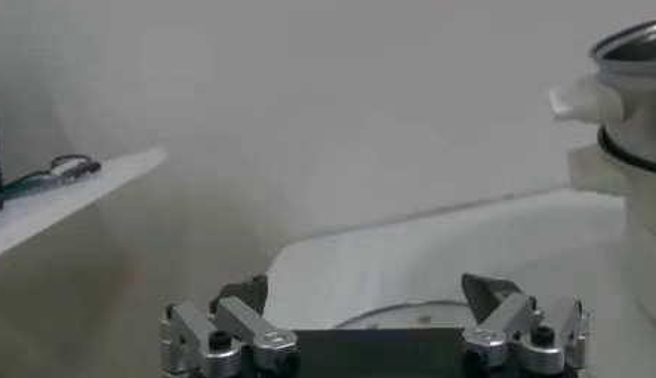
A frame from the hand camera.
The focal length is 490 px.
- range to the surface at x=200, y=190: 79.5 cm
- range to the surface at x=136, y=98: 76.8 cm
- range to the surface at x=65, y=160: 67.1 cm
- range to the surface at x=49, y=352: 98.2 cm
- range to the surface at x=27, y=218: 44.4 cm
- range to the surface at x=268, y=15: 68.1 cm
